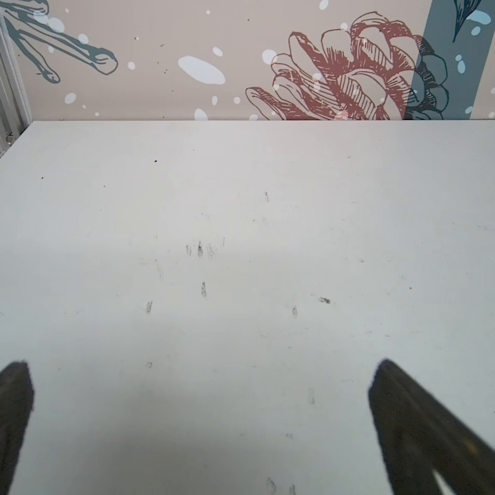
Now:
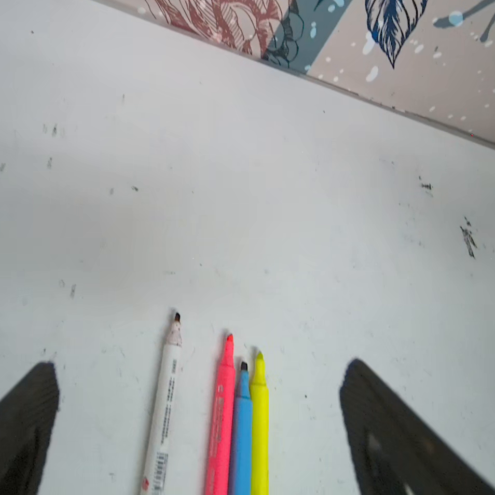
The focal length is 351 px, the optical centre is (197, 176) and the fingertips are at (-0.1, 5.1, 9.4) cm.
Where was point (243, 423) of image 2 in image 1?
out of view
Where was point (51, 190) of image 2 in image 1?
[213, 324]
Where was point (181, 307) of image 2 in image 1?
out of view
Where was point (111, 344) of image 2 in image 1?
out of view
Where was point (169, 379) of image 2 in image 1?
out of view
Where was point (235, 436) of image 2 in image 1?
out of view
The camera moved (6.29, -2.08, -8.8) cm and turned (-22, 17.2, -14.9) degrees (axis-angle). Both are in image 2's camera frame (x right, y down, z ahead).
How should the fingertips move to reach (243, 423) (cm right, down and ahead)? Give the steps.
In image 1: out of view, so can't triangulate
Depth: about 27.4 cm
Right of the camera: about 3.6 cm
Down from the camera: about 18.1 cm
Offset = (right, down, depth) - fingertips = (3.6, 18.1, 27.4) - (-0.1, 5.1, 9.4) = (3.7, 13.0, 18.0) cm
Would the fingertips close on that exact spot? no
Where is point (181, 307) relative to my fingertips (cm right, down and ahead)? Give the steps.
In image 1: out of view, so can't triangulate
Depth: about 31.4 cm
Right of the camera: about -1.4 cm
Down from the camera: about 11.0 cm
Offset = (right, down, depth) - fingertips = (-1.4, 11.0, 31.4) - (-0.1, 5.1, 9.4) = (-1.3, 5.9, 22.0) cm
Would the fingertips close on that exact spot? no
